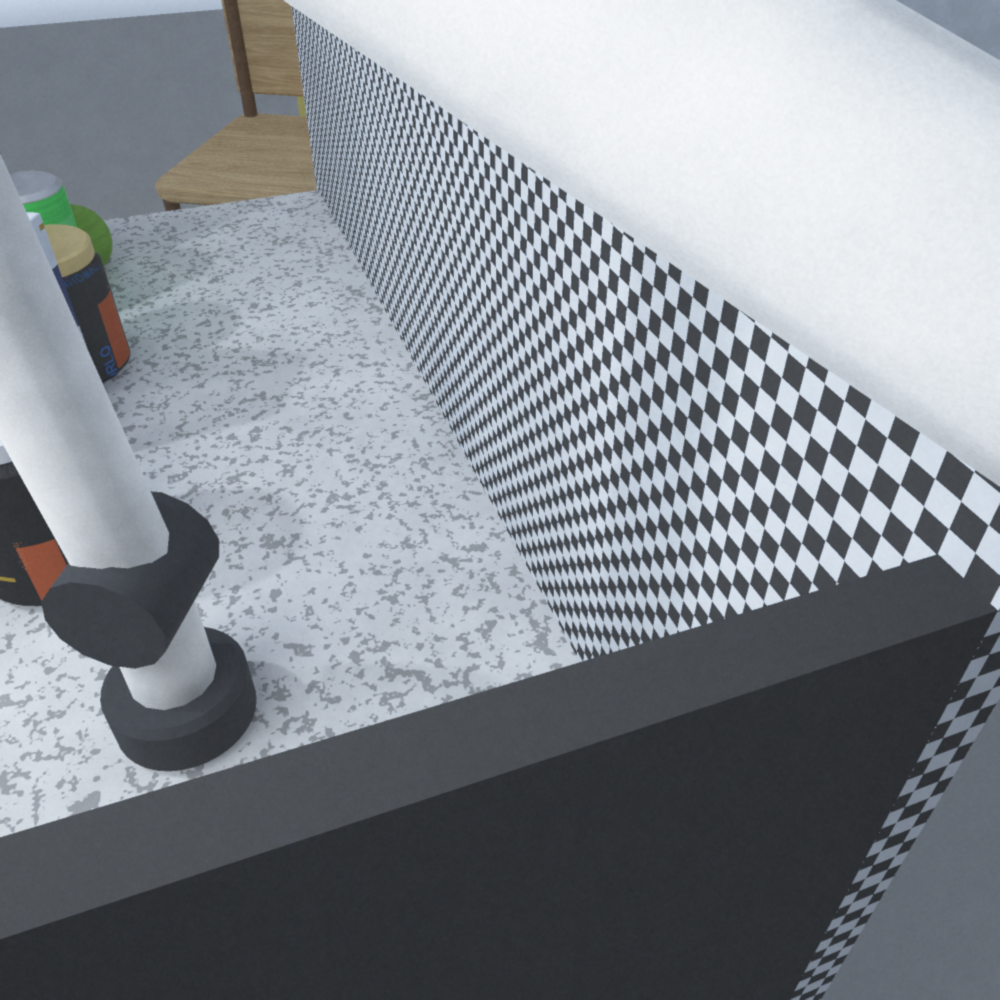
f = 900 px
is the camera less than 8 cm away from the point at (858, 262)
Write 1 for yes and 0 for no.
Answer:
0
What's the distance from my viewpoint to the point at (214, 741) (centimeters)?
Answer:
45.7 cm
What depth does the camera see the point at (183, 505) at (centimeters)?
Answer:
42.3 cm
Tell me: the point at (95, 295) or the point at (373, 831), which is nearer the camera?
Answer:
The point at (373, 831)
